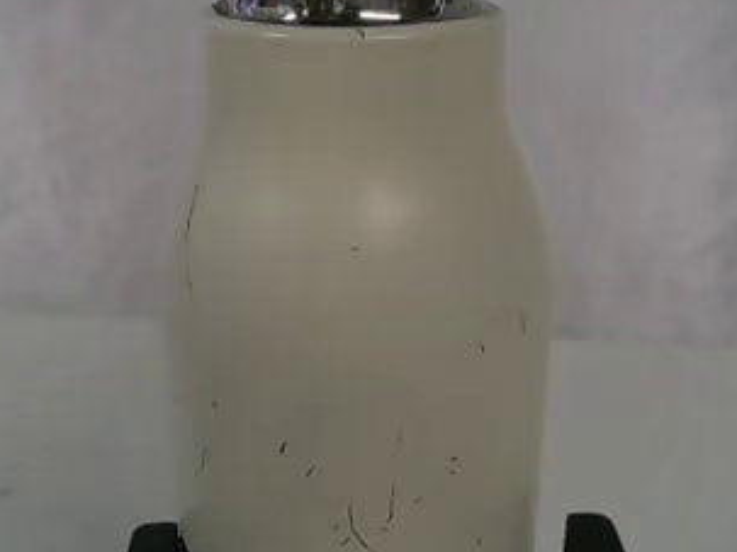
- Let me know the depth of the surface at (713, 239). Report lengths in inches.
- Depth: 20.5 inches.
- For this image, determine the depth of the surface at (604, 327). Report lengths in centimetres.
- It's roughly 55.2 centimetres from the lens.
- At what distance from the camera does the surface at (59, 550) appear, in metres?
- 0.348 metres.
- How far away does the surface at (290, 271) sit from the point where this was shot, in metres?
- Around 0.129 metres.
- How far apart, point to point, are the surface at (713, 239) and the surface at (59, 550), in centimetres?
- They're about 36.6 centimetres apart.
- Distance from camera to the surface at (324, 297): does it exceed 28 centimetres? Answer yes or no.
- no
